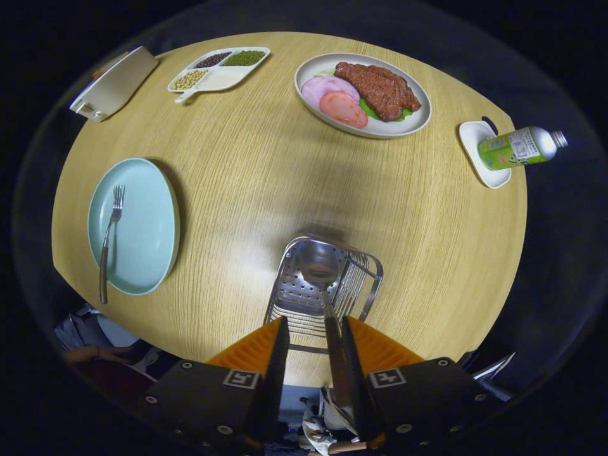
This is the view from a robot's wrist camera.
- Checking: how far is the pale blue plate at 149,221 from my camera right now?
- The camera is 22.6 cm from the pale blue plate at 149,221.
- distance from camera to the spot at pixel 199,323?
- 23.6 cm or so.
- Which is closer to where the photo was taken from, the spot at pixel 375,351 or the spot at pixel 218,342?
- The spot at pixel 375,351 is the nearer one.
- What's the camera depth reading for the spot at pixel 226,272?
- It's roughly 23.7 cm from the lens.
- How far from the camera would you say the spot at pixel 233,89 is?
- I'd say 22.9 cm.
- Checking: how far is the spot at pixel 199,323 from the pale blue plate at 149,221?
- approx 17.5 cm
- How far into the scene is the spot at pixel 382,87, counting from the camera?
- Looks like 20.2 cm.
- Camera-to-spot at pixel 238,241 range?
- 23.6 cm, roughly.
